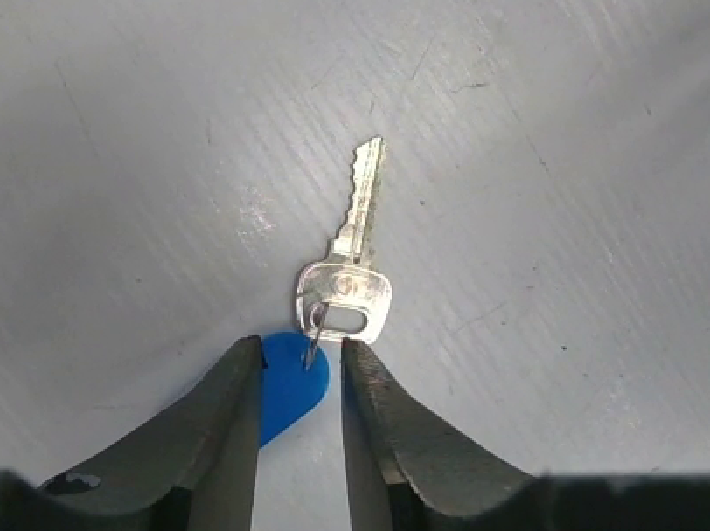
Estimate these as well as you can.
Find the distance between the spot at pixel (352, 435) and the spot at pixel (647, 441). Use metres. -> 0.109 m
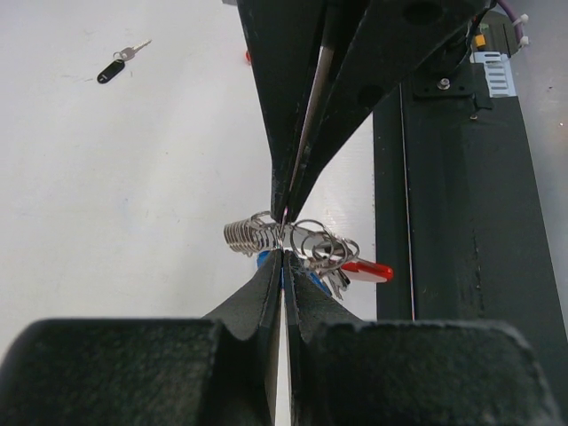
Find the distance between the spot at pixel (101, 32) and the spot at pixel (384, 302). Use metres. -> 0.584 m
